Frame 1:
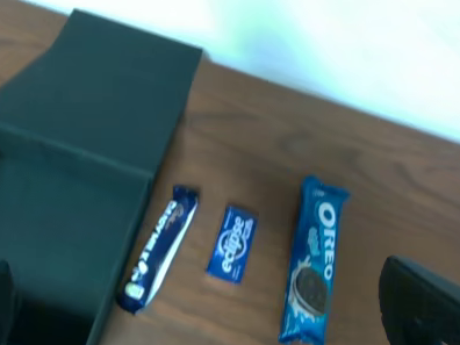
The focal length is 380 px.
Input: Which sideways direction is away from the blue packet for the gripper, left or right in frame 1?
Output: left
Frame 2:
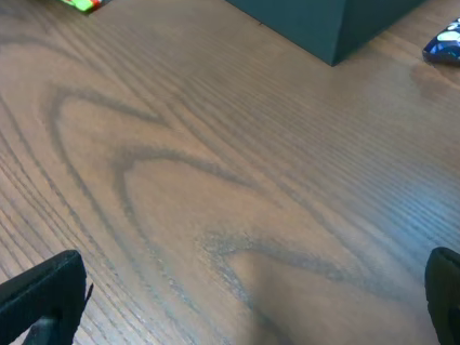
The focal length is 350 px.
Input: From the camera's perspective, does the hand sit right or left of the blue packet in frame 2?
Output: left
